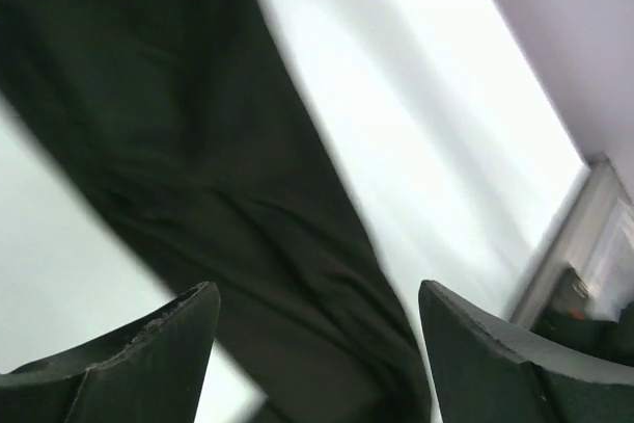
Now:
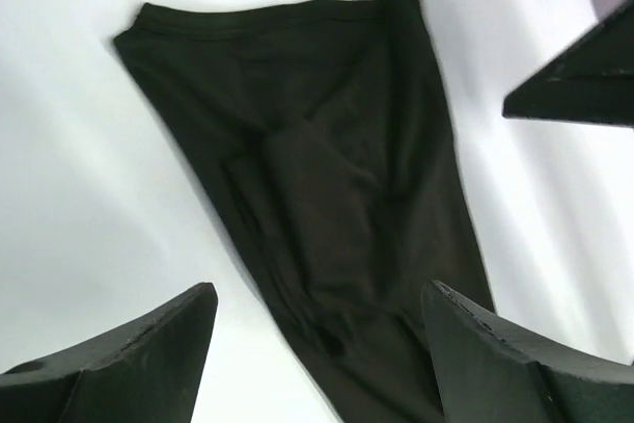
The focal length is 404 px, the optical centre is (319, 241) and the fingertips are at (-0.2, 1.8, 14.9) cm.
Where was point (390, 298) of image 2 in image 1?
[205, 172]
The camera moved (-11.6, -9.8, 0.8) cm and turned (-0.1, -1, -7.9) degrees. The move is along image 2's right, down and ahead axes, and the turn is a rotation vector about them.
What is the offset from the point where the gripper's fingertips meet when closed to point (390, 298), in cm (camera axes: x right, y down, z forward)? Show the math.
In image 1: (205, 172)
Lens distortion: small
Corrected for the turn = (205, 172) rotated by (0.1, 1, 7.9) degrees = (223, 157)
Disparity in x = 223 - 390 = -167 px
Pixels from centre = 223 - 319 = -96 px
Depth = (focal length * move right - pixels from centre * move ahead) / disparity = (404 * (-11.6) - (-96) * 0.8) / (-167) = (-4686.4 - (-76.8)) / (-167) = -4609.6 / (-167) = 27.6 cm
Right of the camera = (x - centre x) * depth / focal length = (390 - 319) * 27.6 / 404 = 4.9 cm
Down from the camera = (y - centre y) * depth / focal length = (298 - 241) * 27.6 / 404 = 3.9 cm
From the fingertips = (right, down, depth) - fingertips = (4.9, 3.9, 27.6) - (-0.2, 1.8, 14.9) = (5.1, 2.1, 12.7) cm
Between the fingers? no
